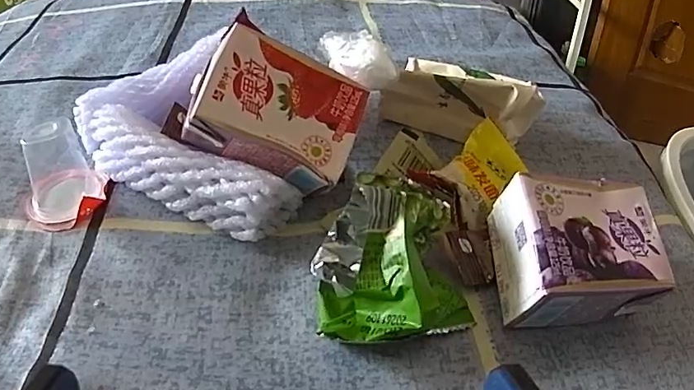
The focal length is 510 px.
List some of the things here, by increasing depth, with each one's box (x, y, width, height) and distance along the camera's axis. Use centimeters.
1. purple milk carton box: [488, 174, 186, 153], 16.0 cm
2. green snack wrapper: [311, 174, 162, 169], 17.5 cm
3. yellow snack wrapper: [433, 119, 95, 112], 22.0 cm
4. crumpled clear plastic: [319, 30, 80, 61], 22.2 cm
5. clear plastic cup: [21, 121, 80, 103], 25.0 cm

